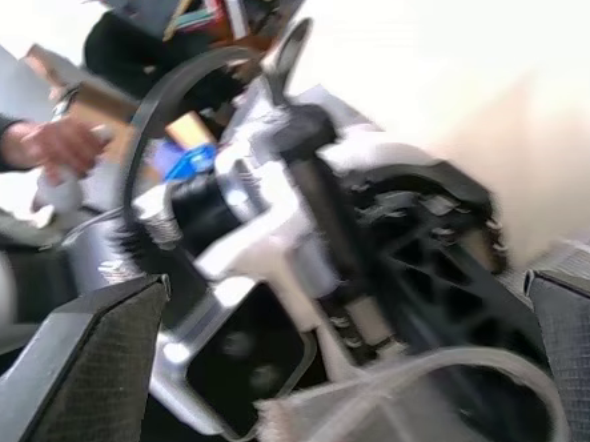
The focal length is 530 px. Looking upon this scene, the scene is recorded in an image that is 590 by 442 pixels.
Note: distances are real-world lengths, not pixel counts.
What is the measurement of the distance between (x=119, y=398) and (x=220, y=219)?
154 mm

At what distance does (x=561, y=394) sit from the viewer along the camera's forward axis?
0.285ft

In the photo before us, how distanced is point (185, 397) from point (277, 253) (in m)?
0.049

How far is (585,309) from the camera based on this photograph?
7.9 centimetres

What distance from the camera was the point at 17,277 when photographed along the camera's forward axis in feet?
0.888

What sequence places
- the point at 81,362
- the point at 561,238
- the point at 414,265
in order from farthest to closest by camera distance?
the point at 561,238
the point at 414,265
the point at 81,362

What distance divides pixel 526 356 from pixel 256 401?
0.270ft

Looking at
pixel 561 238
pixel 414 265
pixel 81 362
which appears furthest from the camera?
pixel 561 238

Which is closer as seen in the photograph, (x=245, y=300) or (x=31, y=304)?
(x=245, y=300)

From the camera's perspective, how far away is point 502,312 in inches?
4.20

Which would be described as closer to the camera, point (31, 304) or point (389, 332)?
point (389, 332)

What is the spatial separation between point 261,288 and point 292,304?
0.012 m

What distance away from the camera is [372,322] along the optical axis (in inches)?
5.77

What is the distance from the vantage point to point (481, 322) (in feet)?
0.354

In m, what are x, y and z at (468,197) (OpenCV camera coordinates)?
(0.048, -0.006, 0.142)

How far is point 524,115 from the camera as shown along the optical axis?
253mm

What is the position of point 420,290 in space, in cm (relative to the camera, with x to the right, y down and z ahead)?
(3.1, 1.7, 12.8)

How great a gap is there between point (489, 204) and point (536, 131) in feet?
0.405

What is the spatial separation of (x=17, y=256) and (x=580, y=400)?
0.276 metres

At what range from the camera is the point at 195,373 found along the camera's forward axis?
0.479 ft

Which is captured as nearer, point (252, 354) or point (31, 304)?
point (252, 354)

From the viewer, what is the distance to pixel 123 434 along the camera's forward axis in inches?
3.12

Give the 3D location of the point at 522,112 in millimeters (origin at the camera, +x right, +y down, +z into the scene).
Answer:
(112, -53, 254)
